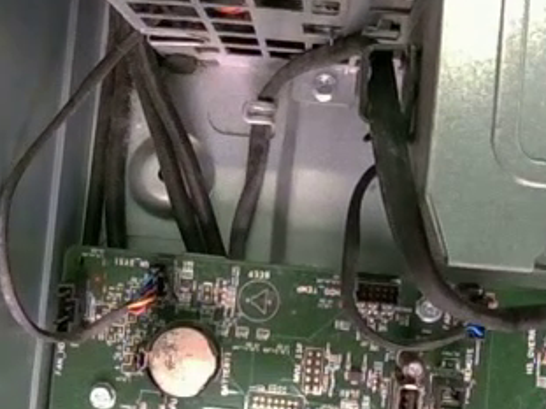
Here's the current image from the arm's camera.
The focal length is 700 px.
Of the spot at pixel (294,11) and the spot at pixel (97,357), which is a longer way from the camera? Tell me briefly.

The spot at pixel (97,357) is the farther one.

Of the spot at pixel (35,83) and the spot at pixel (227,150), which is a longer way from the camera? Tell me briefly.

The spot at pixel (227,150) is the farther one.

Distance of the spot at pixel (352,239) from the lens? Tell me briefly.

21.2cm from the camera.

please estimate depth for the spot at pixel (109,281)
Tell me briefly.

I'd say 21.1cm.

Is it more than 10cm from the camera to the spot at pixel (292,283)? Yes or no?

Yes.

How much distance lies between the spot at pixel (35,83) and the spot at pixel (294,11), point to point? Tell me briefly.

It comes to 7.3cm.

